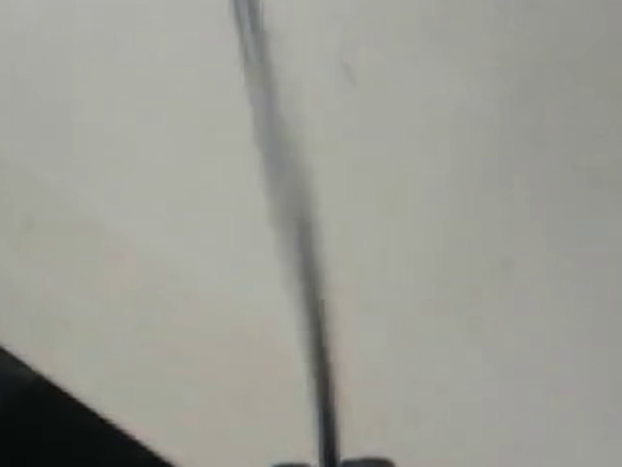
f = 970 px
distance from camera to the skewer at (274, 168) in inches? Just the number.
7.5
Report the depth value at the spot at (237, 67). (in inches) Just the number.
7.6
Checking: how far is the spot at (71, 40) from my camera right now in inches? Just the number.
8.3
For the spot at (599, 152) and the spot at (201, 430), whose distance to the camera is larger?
spot at (201, 430)
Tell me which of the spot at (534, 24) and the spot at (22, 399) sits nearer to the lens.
spot at (534, 24)
